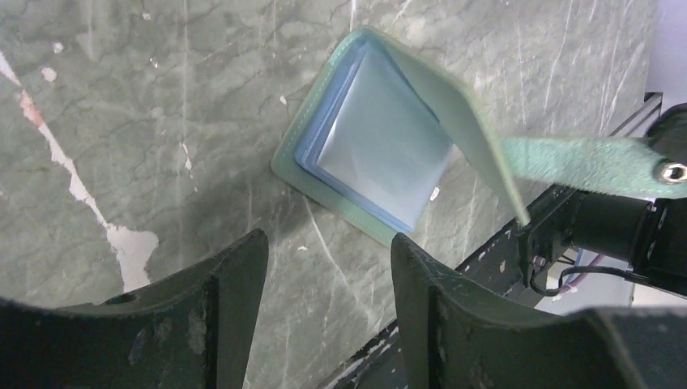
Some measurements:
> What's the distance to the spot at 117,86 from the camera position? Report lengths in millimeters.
Roughly 120 millimeters
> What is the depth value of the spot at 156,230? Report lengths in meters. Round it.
Roughly 0.14 meters
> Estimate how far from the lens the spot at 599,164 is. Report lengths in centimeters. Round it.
Roughly 13 centimeters
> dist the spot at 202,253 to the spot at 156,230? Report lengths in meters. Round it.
Roughly 0.02 meters
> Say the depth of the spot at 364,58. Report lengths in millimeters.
Roughly 179 millimeters
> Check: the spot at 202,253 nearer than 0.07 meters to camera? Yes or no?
No
